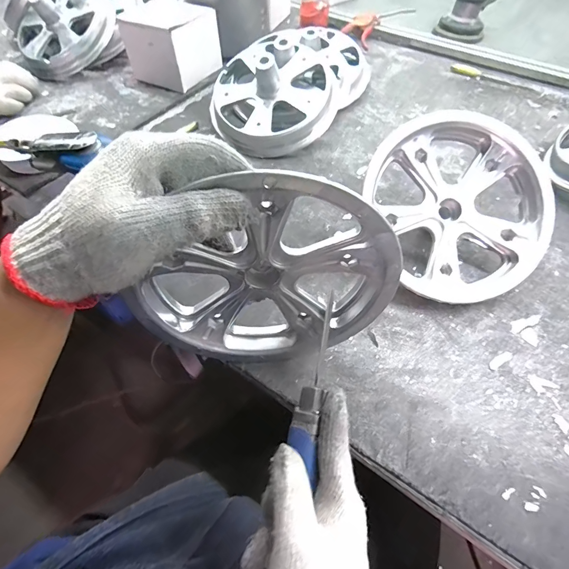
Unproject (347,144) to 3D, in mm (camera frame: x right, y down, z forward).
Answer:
(106, -233, 579)

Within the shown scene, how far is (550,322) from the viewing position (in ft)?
1.280

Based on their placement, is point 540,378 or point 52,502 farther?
point 52,502

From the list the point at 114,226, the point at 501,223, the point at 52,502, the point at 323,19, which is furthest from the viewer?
the point at 52,502

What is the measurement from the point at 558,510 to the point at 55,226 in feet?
1.412

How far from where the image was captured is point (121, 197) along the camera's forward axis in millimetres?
194

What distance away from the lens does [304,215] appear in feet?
1.599

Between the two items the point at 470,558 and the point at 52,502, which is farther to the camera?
the point at 52,502

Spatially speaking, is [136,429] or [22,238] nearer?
[22,238]

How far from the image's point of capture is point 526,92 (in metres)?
0.665

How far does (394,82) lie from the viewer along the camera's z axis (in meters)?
0.694

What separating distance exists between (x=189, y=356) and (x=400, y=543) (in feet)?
2.479

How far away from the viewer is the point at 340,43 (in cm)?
65.1

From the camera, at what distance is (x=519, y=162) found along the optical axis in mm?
403

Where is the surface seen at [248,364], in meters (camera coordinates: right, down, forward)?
(-0.038, 0.085, 0.368)

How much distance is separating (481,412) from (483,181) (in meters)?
0.264

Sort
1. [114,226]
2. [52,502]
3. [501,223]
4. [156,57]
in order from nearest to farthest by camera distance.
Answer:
1. [114,226]
2. [501,223]
3. [156,57]
4. [52,502]

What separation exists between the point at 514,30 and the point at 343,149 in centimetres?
62.1

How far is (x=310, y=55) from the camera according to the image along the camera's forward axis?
57.4cm

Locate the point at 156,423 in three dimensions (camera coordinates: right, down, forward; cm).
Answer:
(-38.4, 41.5, 104.2)

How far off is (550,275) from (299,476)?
1.268ft

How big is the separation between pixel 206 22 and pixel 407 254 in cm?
56.4

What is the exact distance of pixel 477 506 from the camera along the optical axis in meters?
0.293
